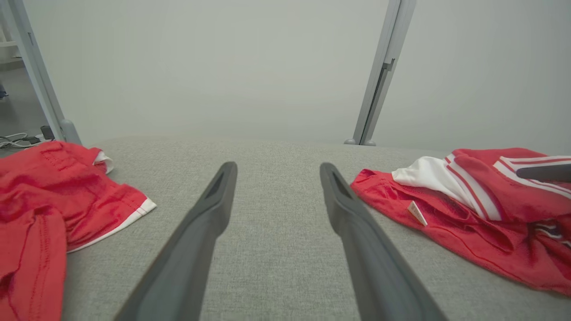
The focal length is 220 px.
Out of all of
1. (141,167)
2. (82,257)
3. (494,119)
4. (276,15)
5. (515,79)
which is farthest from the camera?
(494,119)

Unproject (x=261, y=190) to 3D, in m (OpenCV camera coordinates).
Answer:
(-0.031, 0.047, 0.287)

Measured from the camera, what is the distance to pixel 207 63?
2.101 ft

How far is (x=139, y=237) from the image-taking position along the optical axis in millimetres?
216

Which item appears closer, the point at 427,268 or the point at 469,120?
the point at 427,268

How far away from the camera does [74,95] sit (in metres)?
0.696

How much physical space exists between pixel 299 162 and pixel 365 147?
6.30 inches

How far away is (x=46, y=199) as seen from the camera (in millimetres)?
197

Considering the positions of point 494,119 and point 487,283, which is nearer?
point 487,283

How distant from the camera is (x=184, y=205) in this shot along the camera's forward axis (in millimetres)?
255

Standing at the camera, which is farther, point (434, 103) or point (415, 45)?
point (434, 103)

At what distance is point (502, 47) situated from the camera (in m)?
0.596

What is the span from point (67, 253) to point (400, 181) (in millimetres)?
365

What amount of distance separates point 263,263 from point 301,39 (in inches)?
23.11

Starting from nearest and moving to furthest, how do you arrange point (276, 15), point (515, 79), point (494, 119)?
point (276, 15) < point (515, 79) < point (494, 119)

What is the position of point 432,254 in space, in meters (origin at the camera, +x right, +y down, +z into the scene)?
(0.151, 0.102, 0.218)

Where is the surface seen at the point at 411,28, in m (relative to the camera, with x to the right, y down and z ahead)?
(0.345, -0.345, 0.584)

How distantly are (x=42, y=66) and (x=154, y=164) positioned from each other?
0.710 m

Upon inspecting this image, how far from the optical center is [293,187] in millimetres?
298

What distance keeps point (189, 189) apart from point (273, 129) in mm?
488

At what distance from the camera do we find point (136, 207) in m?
0.238

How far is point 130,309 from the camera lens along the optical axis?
0.048 metres

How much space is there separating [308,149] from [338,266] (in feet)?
0.758
